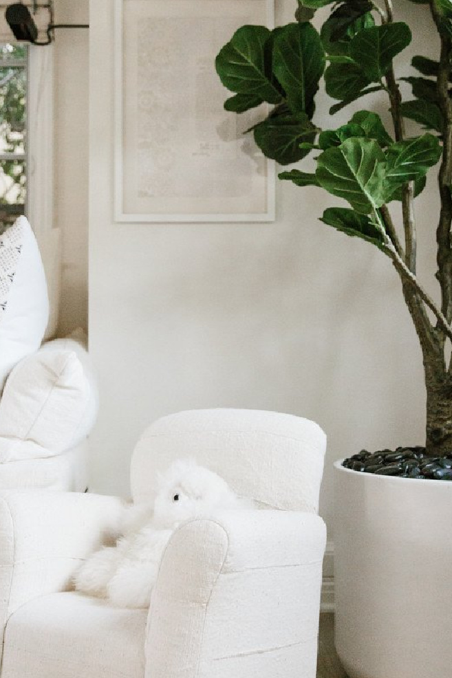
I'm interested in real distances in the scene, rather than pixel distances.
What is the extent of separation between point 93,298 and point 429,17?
4.16ft

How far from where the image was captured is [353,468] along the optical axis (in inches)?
73.3

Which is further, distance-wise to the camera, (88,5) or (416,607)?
(88,5)

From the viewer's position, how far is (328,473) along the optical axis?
93.4 inches

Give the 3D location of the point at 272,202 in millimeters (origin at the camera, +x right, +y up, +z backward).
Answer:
(133, 394, -2319)

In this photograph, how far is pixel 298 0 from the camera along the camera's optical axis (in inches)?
74.2

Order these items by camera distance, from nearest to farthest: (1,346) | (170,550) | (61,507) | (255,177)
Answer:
(170,550), (61,507), (1,346), (255,177)

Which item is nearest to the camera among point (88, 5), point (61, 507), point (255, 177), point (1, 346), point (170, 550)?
point (170, 550)

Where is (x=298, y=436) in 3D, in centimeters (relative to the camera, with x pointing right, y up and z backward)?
(15, -20, -164)

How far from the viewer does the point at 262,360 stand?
234cm

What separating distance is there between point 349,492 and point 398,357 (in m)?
0.65

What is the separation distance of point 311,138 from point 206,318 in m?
0.58

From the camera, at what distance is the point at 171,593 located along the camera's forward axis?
126 cm

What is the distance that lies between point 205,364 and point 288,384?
25 cm

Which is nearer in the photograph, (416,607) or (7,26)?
(416,607)

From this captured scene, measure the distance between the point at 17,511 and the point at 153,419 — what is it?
87cm

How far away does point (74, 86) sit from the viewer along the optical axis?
2772 mm

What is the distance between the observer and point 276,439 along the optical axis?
1645mm

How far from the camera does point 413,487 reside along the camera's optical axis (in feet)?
5.50

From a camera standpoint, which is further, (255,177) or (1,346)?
(255,177)

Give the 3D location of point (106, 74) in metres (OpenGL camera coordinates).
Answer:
(-0.35, 0.77, -2.33)

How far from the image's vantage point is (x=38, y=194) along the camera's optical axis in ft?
9.02

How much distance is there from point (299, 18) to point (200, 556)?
1.39m
